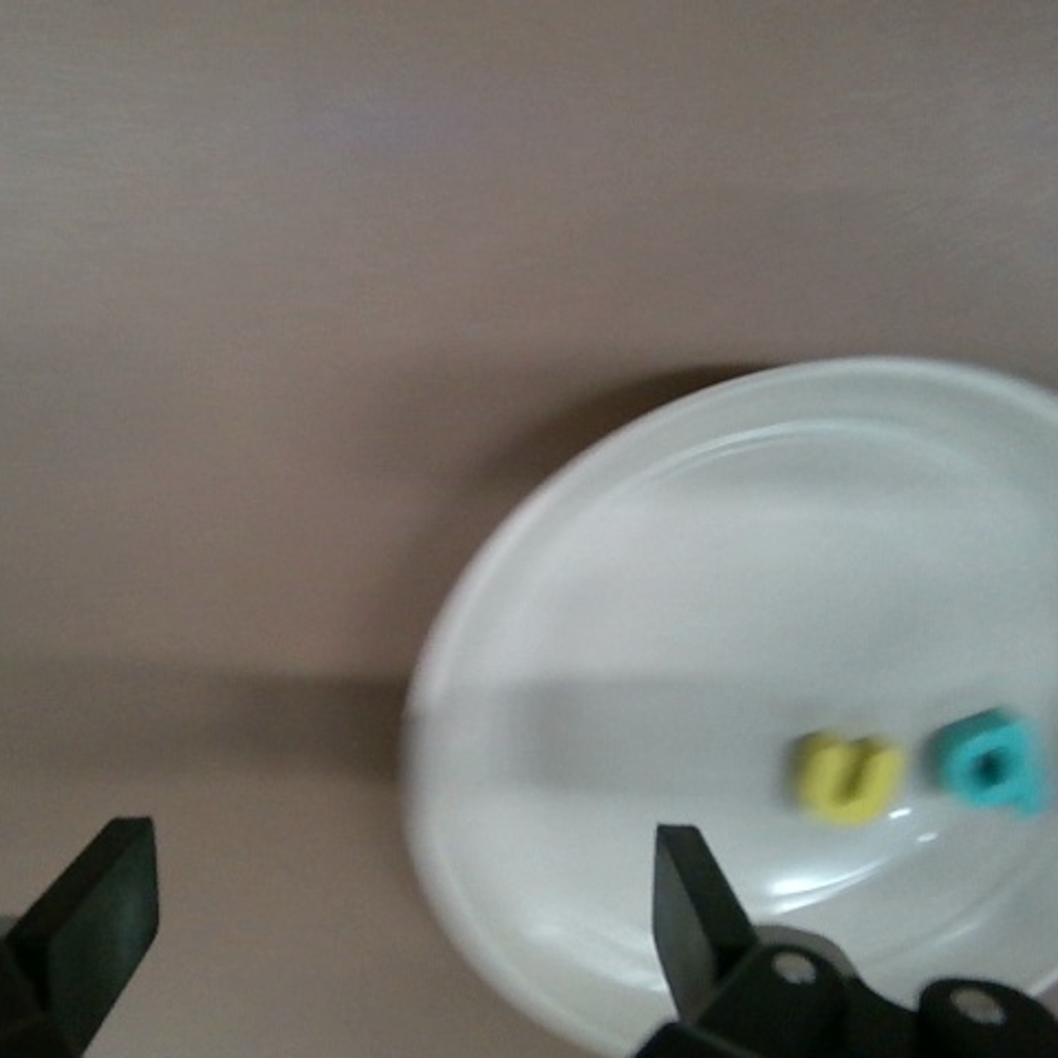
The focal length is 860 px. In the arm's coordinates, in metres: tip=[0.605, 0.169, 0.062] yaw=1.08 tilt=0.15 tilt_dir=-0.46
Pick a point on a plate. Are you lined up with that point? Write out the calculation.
Plate: pixel (891, 549)
Going straight down, the gripper lands at: (420, 736)
Gap right in the image ≈ 0.120 m
Gap up in the image ≈ 0.039 m
Image right, in the arm's axes = (cos(yaw), sin(yaw)) = (cos(1.08), sin(1.08)) = (0.471, 0.882)
Image up, in the arm's axes = (-sin(yaw), cos(yaw)) = (-0.882, 0.471)
Move = gap right × image right + gap up × image up = 0.120 × (0.471, 0.882) + 0.039 × (-0.882, 0.471) = (0.022, 0.124) m
Goal = tip + move = (0.605, 0.169) + (0.022, 0.124) = (0.627, 0.293) m
Distance to move = √(0.022² + 0.124²) = 0.126 m
Lined up (within 0.02 m)? 0.126 ≥ 0.02, so no
